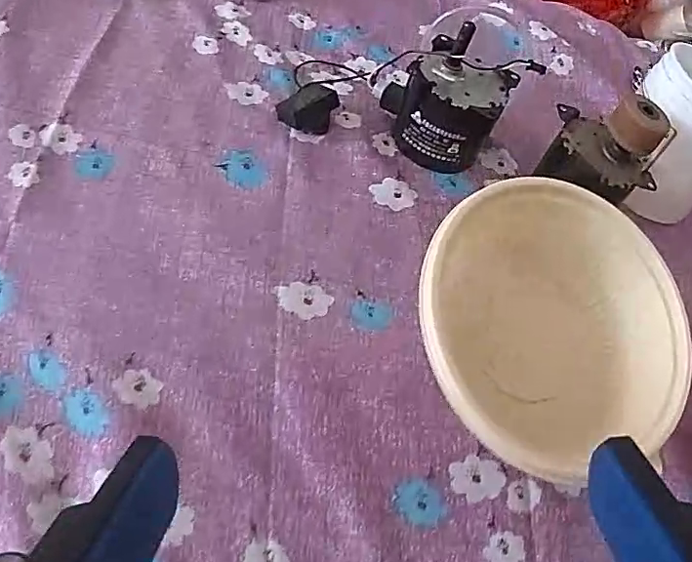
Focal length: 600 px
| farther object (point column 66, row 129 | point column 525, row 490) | Point column 66, row 129 |
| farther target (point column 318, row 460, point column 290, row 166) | Point column 290, row 166 |
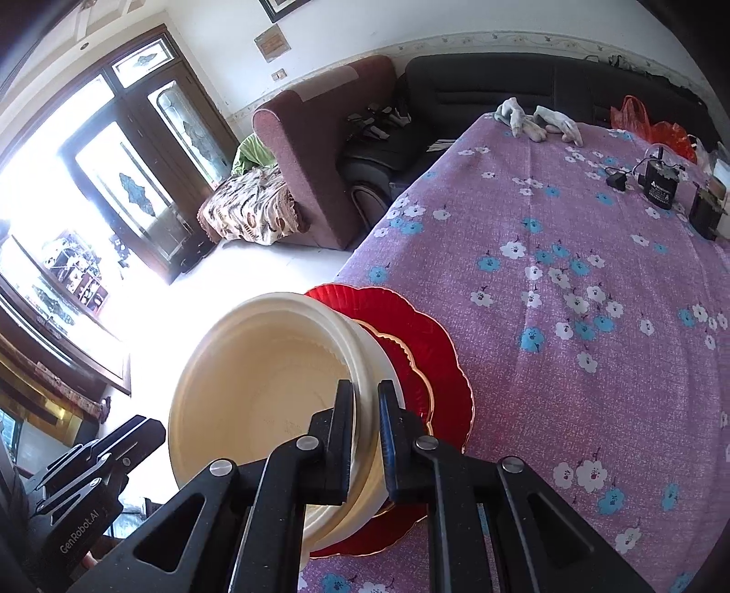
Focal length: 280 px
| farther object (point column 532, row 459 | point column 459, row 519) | Point column 532, row 459 |
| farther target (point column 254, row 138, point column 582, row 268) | Point column 254, row 138 |
